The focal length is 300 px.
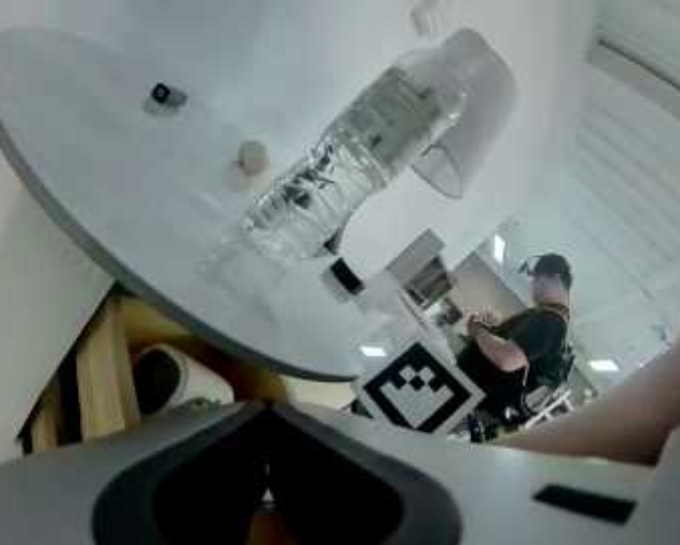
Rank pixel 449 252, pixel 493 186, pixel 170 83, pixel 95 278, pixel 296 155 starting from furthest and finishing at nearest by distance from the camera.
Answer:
pixel 449 252 > pixel 493 186 > pixel 296 155 > pixel 170 83 > pixel 95 278

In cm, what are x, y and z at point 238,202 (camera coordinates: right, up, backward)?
(-9.1, 6.5, -26.0)

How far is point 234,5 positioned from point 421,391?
659 millimetres

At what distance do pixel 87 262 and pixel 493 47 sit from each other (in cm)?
129.2

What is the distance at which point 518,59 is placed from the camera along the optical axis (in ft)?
3.329

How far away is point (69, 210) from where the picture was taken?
0.082 meters

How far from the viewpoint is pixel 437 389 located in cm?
19.2

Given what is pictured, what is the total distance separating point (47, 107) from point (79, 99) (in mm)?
49

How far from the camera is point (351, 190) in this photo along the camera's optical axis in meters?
0.211

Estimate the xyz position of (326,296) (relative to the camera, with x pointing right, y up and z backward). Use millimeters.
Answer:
(-12, -22, -280)

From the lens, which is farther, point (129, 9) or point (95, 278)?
point (129, 9)

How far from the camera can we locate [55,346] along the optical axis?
0.199 metres

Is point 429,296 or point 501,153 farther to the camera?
point 429,296

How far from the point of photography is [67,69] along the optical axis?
0.149 meters

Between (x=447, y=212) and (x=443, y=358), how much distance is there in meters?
1.529

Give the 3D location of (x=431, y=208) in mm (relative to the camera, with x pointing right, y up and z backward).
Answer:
(443, 302, -1452)

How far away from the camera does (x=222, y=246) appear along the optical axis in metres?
0.173

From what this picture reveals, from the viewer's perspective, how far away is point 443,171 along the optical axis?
508 mm

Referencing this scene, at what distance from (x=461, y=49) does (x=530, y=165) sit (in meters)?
2.137

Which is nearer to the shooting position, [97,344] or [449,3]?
[97,344]

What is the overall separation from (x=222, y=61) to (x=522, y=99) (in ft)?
4.497

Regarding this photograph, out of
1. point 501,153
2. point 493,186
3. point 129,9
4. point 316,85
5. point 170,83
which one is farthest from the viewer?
point 493,186

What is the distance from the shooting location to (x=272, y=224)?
212 millimetres
